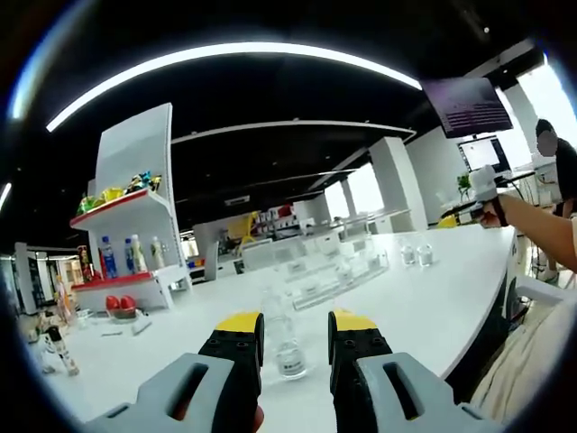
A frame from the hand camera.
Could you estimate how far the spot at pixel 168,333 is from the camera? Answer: 0.38 metres
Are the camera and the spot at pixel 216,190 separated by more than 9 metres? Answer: No
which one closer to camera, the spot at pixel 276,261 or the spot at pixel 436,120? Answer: The spot at pixel 276,261
